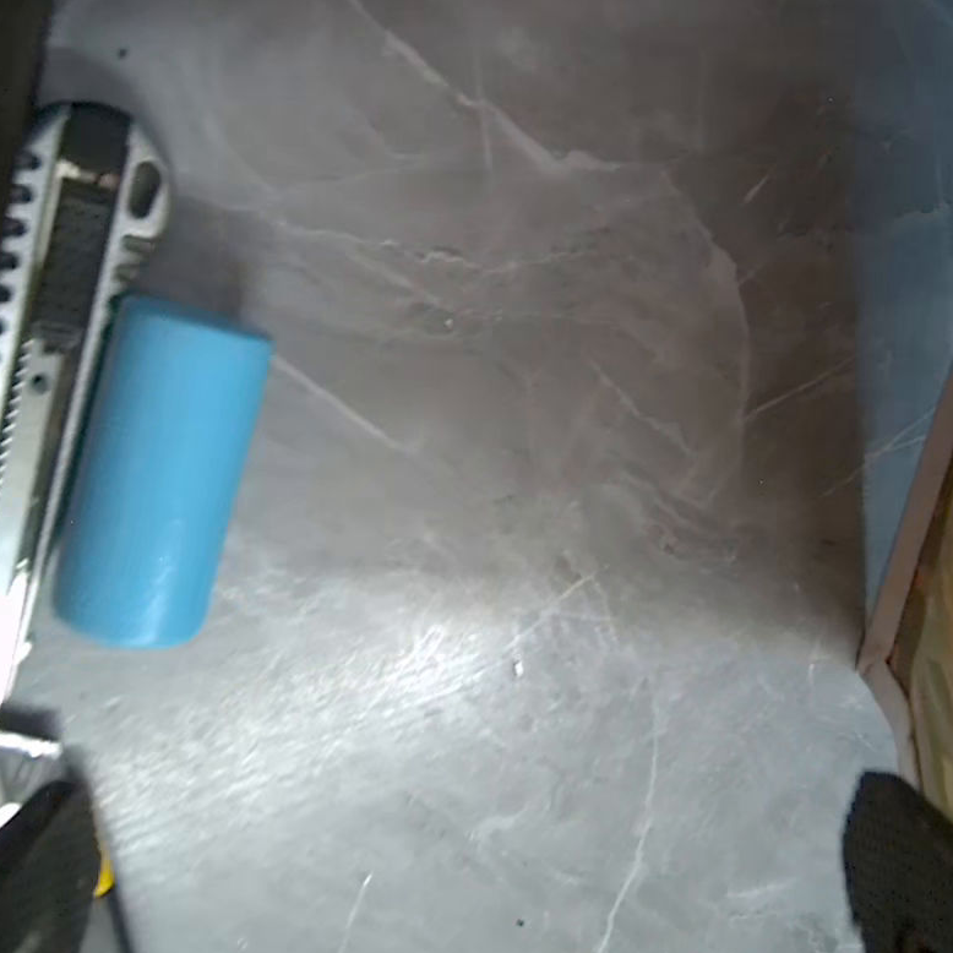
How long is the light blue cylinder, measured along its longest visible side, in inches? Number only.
2.3
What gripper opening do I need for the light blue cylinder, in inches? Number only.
1.1
